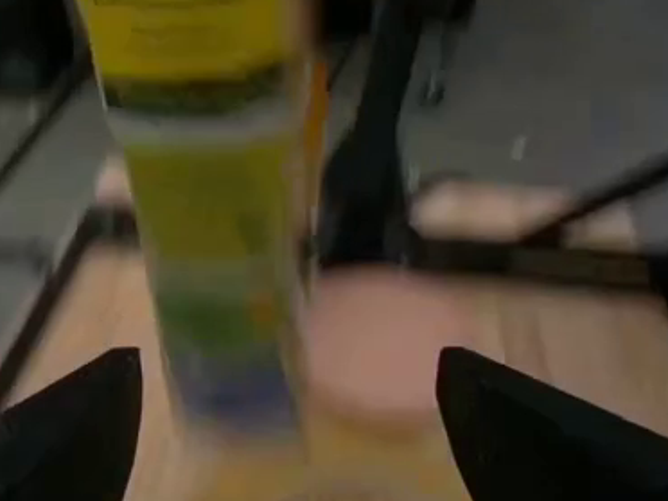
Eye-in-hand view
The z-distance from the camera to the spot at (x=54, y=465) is 6.2 cm.
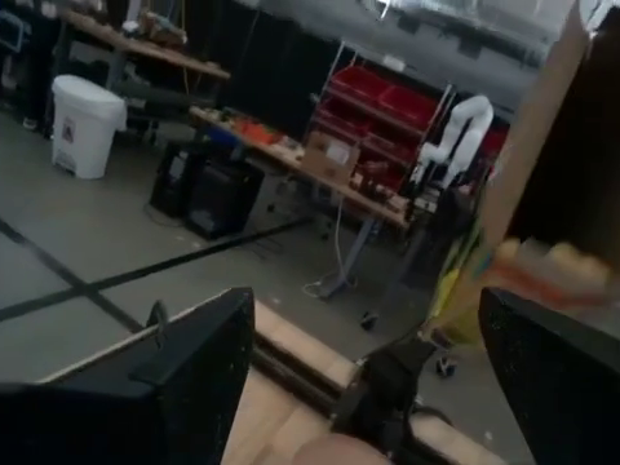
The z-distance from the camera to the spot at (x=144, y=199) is 328.0 cm.
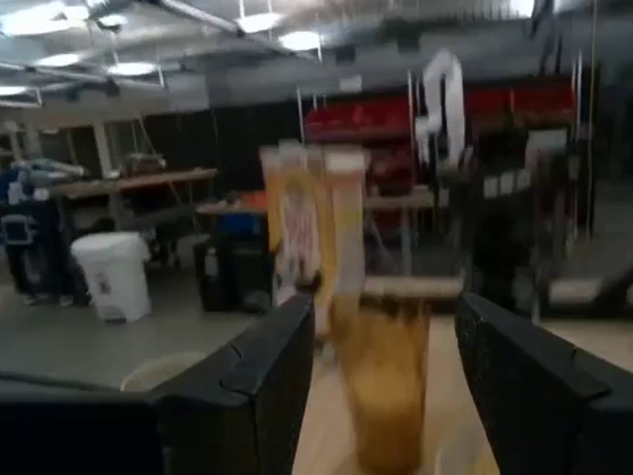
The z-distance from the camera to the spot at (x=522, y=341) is 7.4 cm.
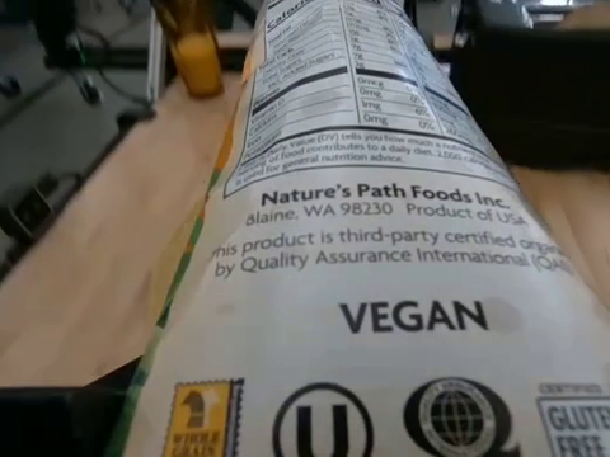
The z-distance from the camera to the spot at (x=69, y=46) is 88.2 cm.
